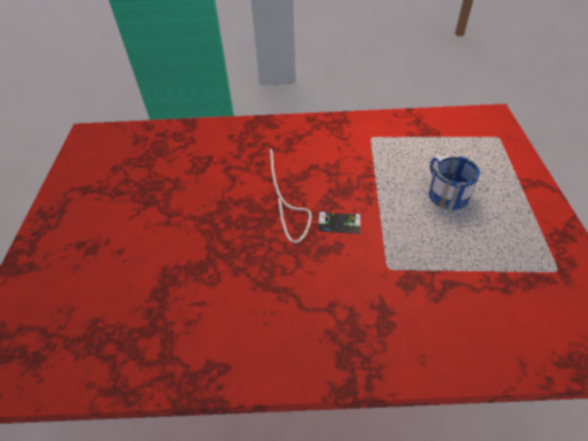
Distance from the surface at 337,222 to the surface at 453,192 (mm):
244
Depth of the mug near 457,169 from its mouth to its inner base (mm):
74
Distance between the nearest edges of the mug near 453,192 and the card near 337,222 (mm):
163
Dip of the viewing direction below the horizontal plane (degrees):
49
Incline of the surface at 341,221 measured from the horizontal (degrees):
0
